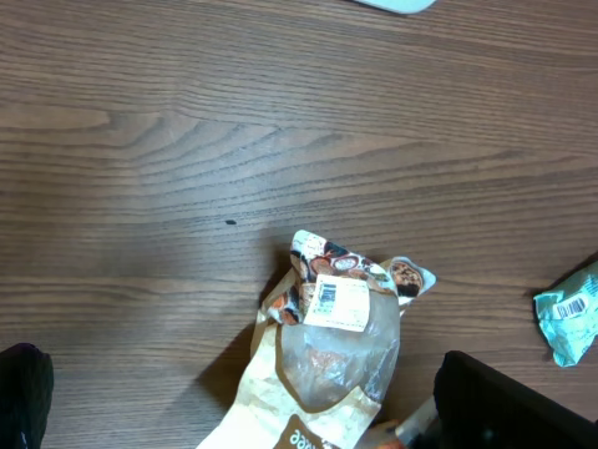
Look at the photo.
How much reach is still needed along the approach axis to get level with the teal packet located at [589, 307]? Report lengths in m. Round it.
0.23 m.
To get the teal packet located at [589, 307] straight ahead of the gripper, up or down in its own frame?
It's down.
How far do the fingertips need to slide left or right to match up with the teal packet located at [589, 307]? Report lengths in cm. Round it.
Just about 33 cm right.
